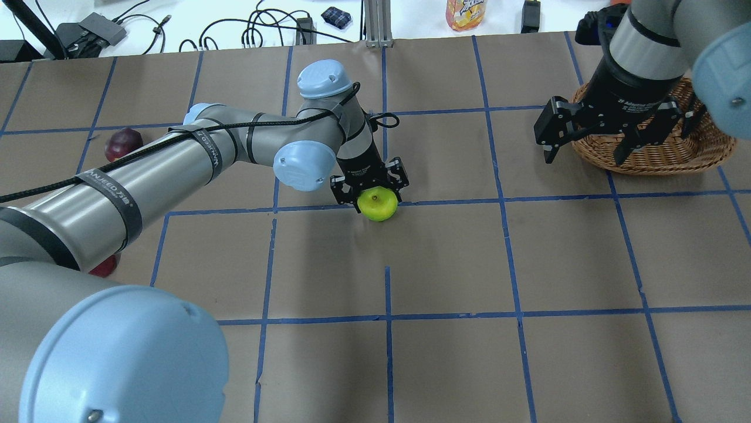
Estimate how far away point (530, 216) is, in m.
0.859
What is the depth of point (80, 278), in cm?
25.6
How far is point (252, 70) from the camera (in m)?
1.060
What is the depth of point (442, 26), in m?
1.202
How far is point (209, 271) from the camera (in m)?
0.839
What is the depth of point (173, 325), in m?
0.239
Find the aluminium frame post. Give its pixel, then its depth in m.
(378, 22), 0.995 m
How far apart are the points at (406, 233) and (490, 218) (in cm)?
18.0
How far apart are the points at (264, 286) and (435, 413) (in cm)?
40.0
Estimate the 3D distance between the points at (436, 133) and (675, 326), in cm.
60.0
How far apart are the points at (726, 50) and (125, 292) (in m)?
0.401
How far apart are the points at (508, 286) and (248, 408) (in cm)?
53.3
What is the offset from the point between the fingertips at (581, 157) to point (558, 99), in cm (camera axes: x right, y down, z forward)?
-6.8, -5.6, -8.2
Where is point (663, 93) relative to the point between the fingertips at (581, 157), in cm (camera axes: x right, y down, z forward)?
0.2, -4.2, -15.6
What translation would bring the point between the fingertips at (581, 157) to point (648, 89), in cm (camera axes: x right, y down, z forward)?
-1.2, -4.6, -15.5
